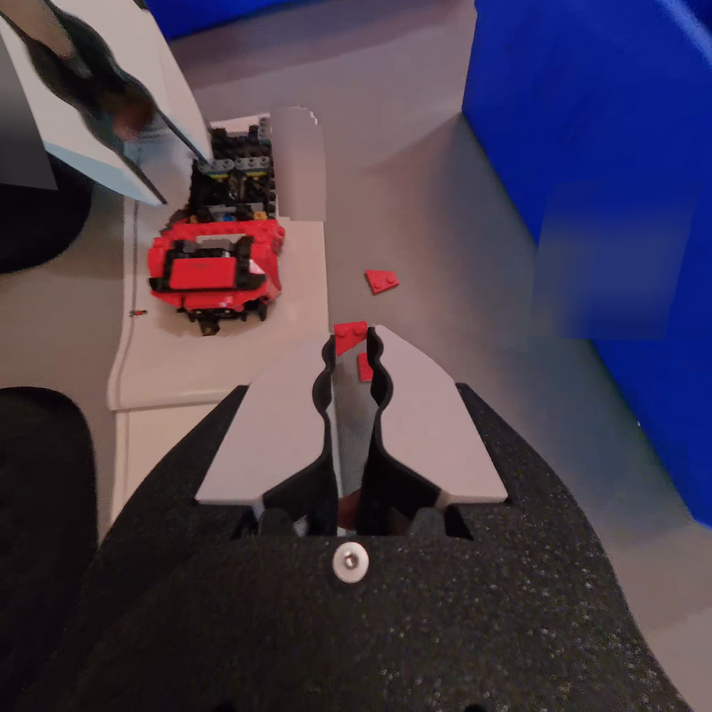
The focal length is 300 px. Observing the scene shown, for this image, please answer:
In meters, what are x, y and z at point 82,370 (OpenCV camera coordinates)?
(-0.167, 0.009, 0.183)

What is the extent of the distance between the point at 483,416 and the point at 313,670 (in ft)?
0.211

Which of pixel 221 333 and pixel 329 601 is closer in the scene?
pixel 329 601

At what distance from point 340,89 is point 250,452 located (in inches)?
9.72

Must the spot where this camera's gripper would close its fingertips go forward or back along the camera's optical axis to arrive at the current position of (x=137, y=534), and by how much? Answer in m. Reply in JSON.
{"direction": "back", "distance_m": 0.087}

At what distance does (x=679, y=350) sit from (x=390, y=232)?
146 mm

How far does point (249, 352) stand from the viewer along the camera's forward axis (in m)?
0.176

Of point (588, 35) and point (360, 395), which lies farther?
point (360, 395)

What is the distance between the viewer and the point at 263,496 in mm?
64

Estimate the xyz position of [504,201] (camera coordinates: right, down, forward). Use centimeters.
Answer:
(9.2, -9.5, 18.5)

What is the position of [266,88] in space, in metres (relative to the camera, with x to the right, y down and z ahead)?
(-0.063, -0.188, 0.210)

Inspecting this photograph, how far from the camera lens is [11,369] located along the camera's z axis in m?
0.185

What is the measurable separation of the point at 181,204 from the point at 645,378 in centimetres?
27.6

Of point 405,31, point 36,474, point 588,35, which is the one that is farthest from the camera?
point 405,31

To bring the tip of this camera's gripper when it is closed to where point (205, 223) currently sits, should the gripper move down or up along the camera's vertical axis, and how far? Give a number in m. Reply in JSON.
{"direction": "up", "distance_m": 0.069}

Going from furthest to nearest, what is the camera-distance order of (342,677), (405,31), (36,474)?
(405,31)
(36,474)
(342,677)

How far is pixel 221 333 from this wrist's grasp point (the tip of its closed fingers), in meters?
0.087

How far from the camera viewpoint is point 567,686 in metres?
0.038

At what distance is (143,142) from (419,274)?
0.212 meters

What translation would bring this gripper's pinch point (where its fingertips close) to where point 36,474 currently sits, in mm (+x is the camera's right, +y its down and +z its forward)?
(-165, 71, 12)

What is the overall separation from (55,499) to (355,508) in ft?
0.510

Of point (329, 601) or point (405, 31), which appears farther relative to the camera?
point (405, 31)

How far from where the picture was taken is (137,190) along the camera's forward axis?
0.147 metres

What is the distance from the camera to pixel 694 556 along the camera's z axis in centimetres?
14.6

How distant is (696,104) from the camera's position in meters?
0.080

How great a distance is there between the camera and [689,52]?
77mm

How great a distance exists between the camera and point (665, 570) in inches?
5.74
